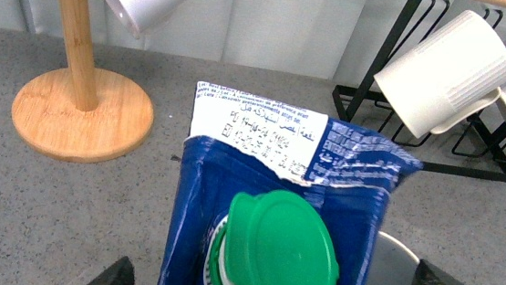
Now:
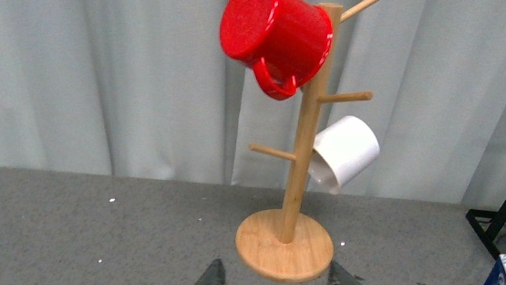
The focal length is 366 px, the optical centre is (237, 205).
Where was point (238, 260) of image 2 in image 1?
[11, 132]
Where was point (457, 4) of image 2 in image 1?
out of view
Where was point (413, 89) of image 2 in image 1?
out of view
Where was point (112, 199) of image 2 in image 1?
out of view
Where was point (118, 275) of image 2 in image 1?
out of view
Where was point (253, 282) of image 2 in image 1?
[24, 161]
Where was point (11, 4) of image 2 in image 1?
out of view
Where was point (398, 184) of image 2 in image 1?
[260, 48]
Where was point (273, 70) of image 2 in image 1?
out of view
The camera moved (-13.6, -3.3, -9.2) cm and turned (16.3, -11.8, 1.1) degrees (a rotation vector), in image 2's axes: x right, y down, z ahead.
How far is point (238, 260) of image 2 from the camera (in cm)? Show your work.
Same point in image 1: (11, 132)
Lens distortion: small
Without the rotation = (11, 132) rotated by (-16.3, 11.8, -1.1) degrees = (107, 243)
Parallax in x = 107 - 238 = -131 px
Pixels from centre = 107 - 237 = -130 px
Depth = (focal length * move right - pixels from centre * move ahead) / parallax = (366 * (-13.6) - (-130) * (-9.2)) / (-131) = (-4977.6 - 1196) / (-131) = -6173.6 / (-131) = 47.1 cm
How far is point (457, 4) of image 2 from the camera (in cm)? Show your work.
Same point in image 1: out of view, so can't triangulate
Depth by eye ≈ 44.0 cm
